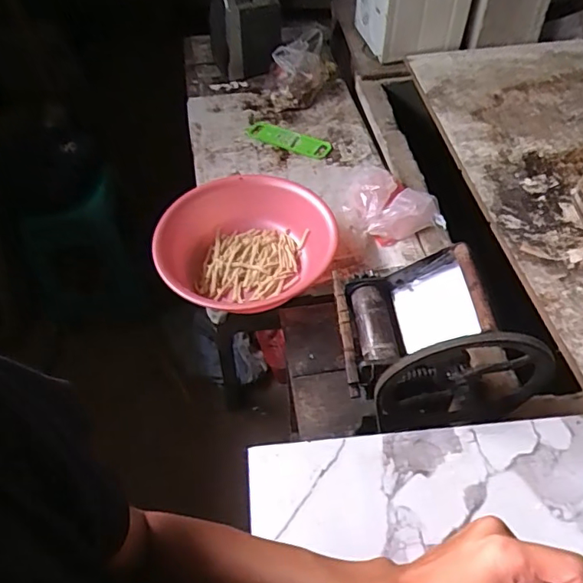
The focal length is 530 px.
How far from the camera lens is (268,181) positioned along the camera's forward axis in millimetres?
1301

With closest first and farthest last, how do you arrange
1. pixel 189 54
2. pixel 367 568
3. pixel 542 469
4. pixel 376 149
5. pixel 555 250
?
pixel 367 568 < pixel 542 469 < pixel 555 250 < pixel 376 149 < pixel 189 54

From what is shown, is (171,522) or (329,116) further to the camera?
(329,116)

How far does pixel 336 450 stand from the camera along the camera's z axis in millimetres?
730

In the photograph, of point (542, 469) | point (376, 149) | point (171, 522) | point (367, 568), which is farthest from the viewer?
point (376, 149)

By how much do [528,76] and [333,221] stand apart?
983mm

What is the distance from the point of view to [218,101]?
1.74m

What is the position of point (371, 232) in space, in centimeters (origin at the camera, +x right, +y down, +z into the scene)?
(20.1, -14.9, 132.6)

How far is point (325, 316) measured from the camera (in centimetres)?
117.7

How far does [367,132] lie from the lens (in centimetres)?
165.8

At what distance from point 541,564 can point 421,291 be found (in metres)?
0.63

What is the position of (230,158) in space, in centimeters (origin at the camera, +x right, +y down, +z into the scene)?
(-18.3, -39.5, 156.2)

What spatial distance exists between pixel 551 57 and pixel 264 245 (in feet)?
4.19

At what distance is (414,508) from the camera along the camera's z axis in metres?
0.68

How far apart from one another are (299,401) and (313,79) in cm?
116.5

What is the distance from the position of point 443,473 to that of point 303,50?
152.3 centimetres

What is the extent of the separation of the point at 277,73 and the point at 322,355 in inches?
42.36

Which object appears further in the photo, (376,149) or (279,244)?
(376,149)

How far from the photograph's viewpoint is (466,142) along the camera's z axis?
60.66 inches

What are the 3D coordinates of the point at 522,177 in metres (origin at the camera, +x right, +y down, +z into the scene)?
(0.624, -0.309, 1.427)

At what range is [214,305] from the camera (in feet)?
3.55

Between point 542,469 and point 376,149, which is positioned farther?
point 376,149

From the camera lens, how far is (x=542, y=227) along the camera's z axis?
4.308 ft
